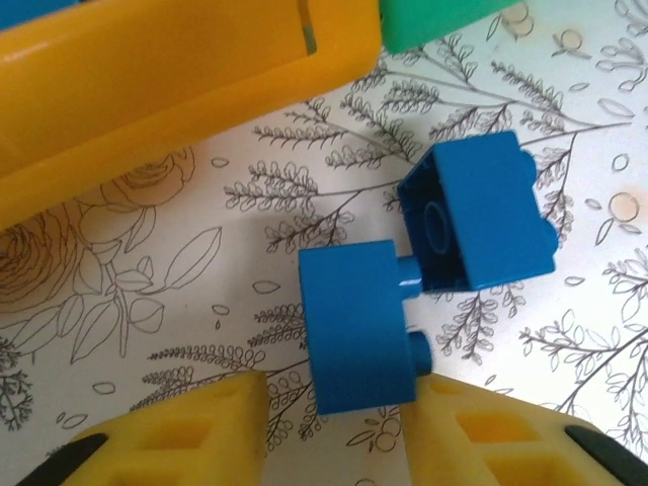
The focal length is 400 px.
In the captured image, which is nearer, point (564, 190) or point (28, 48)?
point (28, 48)

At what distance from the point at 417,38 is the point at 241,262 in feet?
0.226

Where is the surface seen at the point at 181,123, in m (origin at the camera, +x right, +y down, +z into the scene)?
(-0.029, -0.024, 0.078)

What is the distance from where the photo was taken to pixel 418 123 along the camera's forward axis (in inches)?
4.55

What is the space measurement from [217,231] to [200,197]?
10 millimetres

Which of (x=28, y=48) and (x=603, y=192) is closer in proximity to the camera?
(x=28, y=48)

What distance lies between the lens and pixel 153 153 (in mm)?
81

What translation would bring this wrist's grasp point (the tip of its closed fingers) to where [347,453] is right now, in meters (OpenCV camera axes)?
(0.003, 0.020, 0.007)

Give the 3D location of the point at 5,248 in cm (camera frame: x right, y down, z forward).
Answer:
(-8.5, 0.1, 10.3)

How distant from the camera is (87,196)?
0.348 ft

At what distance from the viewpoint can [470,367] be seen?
10.6 centimetres

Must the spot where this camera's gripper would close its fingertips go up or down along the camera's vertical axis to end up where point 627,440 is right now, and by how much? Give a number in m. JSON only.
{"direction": "down", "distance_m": 0.019}

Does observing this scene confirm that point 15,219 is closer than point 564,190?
Yes

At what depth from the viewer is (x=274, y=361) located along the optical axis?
4.05 inches

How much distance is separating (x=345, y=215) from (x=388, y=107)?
0.114 ft

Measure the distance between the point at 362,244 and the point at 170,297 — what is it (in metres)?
0.057

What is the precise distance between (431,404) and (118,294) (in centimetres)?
8.2

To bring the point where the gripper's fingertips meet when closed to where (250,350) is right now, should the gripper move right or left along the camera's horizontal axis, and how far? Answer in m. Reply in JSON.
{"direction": "left", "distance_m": 0.022}

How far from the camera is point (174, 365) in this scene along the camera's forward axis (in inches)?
3.98

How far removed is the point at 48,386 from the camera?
0.323 feet

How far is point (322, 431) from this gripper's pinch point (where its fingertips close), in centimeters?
1.6

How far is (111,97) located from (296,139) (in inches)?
2.01

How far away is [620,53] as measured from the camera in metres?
0.123

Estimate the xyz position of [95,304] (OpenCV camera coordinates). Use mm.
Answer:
(-60, 16, 102)

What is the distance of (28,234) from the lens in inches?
4.07
